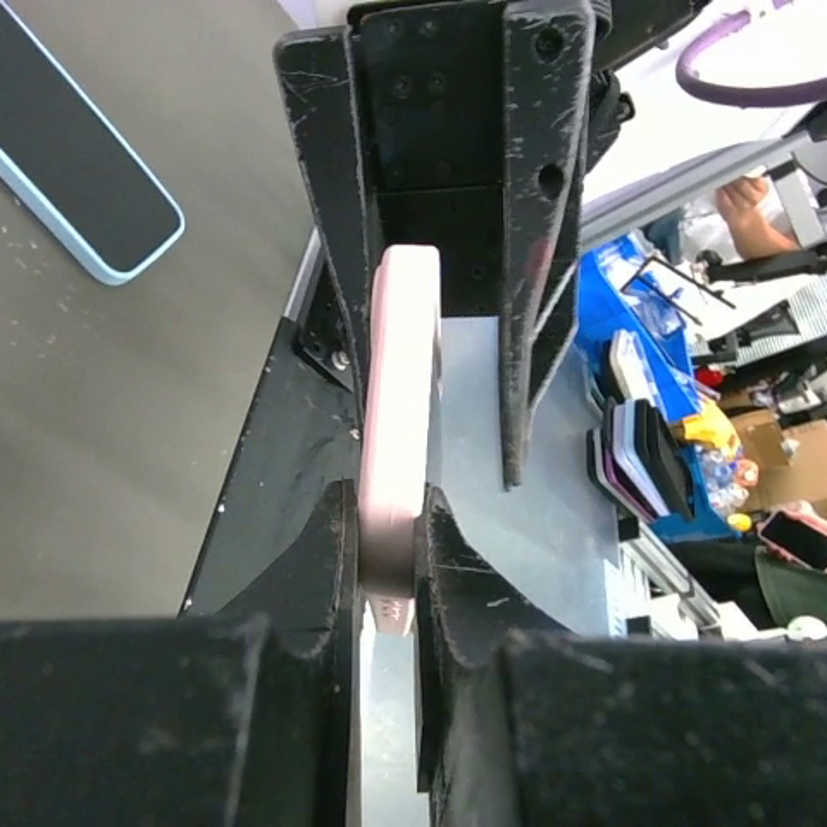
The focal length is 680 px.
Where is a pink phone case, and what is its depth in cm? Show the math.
Position in the image: (405, 283)
Edges: (362, 437), (425, 441)
Span in pixels = √((425 - 362)² + (441 - 437)²) = 63 px
Physical span ≈ 1.2 cm
Distance from the camera = focal length · physical span / span in pixels = 680 · 1.2 / 63 = 13.0 cm
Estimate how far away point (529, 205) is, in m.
0.18
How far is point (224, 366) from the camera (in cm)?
39.3
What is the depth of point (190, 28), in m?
0.48
